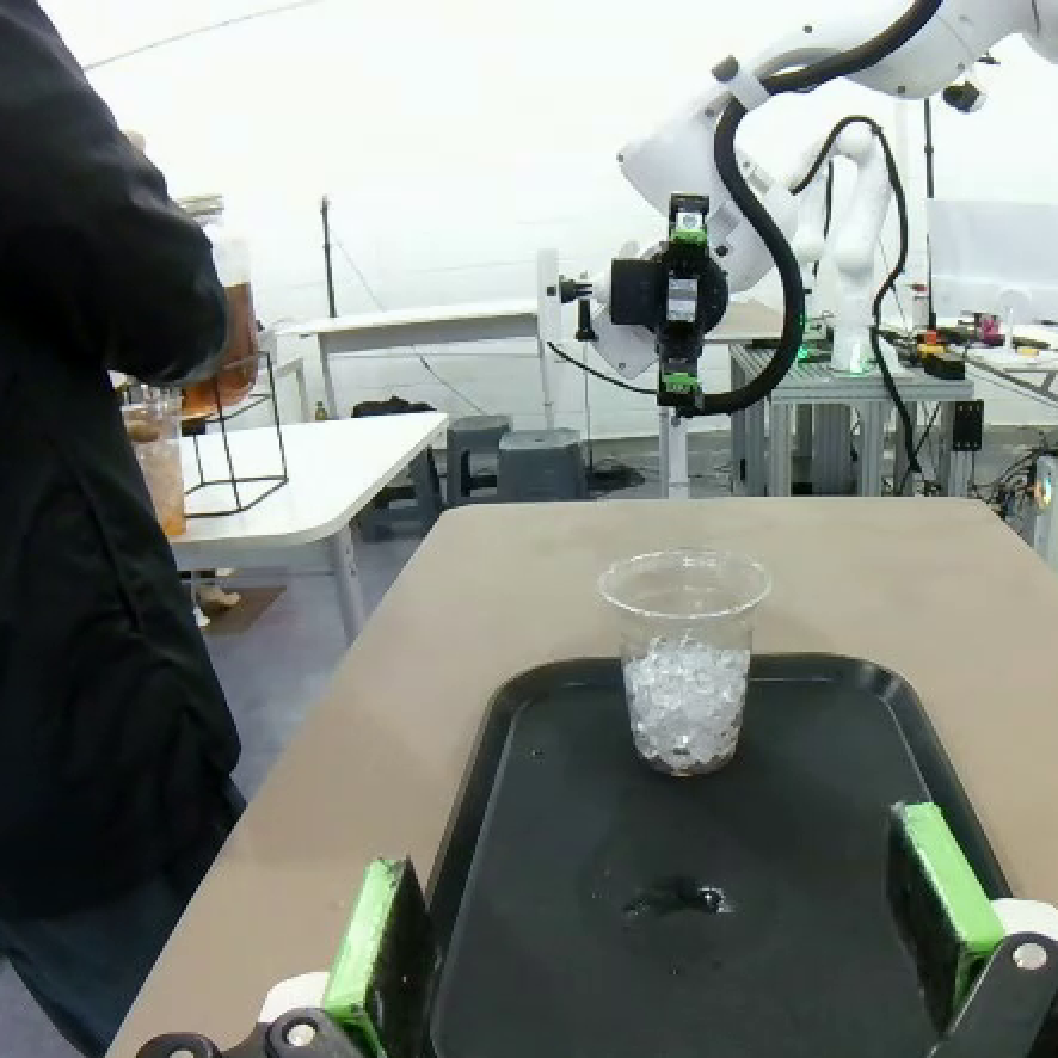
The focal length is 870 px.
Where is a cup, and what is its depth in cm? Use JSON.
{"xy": [665, 622], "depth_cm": 41.9}
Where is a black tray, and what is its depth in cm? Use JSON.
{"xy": [674, 954], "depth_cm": 35.5}
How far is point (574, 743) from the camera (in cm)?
51.0
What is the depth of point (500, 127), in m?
3.553
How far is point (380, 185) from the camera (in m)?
3.689
